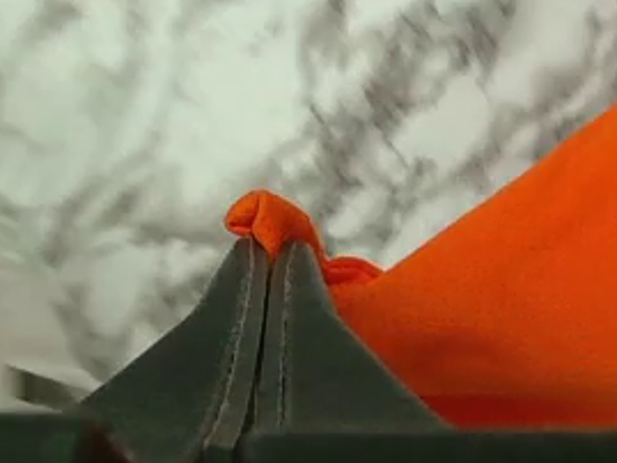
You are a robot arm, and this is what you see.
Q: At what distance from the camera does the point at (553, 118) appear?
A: 47 centimetres
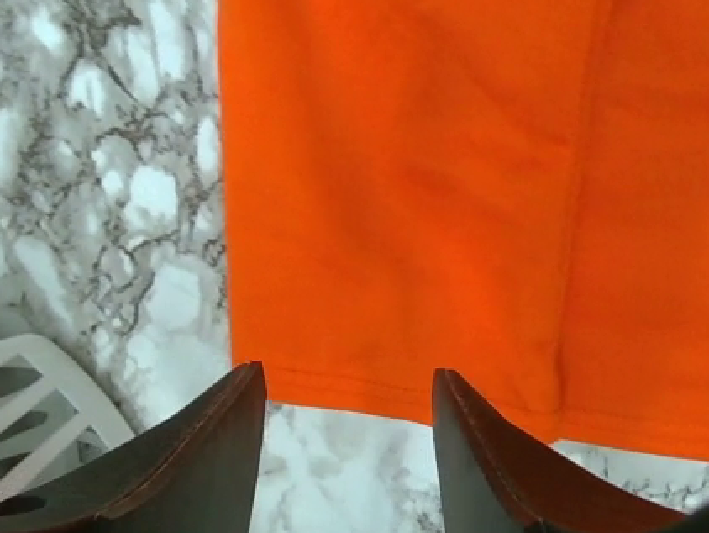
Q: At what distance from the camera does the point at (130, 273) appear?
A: 28 centimetres
